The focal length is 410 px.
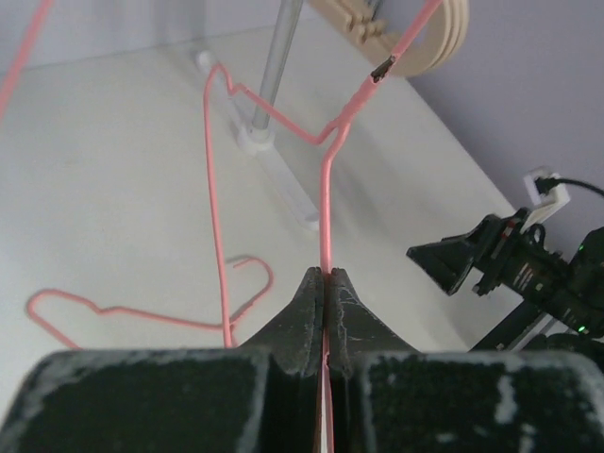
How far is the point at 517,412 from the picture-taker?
0.098 feet

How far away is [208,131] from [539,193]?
0.469 meters

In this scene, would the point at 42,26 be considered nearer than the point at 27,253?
No

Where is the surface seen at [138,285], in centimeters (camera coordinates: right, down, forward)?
(-20.5, 7.4, 52.5)

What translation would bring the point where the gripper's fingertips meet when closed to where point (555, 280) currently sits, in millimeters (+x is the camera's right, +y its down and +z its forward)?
(254, 38, 252)

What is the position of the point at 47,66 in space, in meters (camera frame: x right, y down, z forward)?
(-0.383, -0.242, 0.640)

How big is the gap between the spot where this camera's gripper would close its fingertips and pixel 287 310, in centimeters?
4.9

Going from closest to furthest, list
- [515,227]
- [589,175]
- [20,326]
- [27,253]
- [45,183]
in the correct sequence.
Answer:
[515,227] < [20,326] < [27,253] < [45,183] < [589,175]

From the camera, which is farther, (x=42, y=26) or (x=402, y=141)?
(x=402, y=141)

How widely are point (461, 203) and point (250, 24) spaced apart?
53.0 centimetres

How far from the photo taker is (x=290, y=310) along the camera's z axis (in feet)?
0.334

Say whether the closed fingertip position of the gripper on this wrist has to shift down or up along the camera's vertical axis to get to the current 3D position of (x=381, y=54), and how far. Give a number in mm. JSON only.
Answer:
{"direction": "up", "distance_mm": 154}

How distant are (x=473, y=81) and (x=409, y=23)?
0.653 ft

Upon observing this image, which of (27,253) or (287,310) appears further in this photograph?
(27,253)

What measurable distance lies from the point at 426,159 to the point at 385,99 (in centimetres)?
15.2

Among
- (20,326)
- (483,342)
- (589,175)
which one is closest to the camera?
(20,326)

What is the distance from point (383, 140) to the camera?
0.753 m

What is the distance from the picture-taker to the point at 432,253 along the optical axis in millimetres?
460

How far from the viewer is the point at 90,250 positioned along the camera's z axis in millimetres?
531

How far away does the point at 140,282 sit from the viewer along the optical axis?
0.527 m

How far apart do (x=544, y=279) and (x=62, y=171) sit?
0.613 meters

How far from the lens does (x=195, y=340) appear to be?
50.8 centimetres

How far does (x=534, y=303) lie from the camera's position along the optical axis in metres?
0.417

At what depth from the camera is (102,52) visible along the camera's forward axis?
672 millimetres

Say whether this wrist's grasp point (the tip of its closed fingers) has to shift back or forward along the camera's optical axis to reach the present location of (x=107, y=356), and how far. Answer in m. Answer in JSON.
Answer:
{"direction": "back", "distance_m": 0.113}

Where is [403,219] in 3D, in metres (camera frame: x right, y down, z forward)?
(0.173, -0.012, 0.679)

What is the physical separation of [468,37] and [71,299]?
792 mm
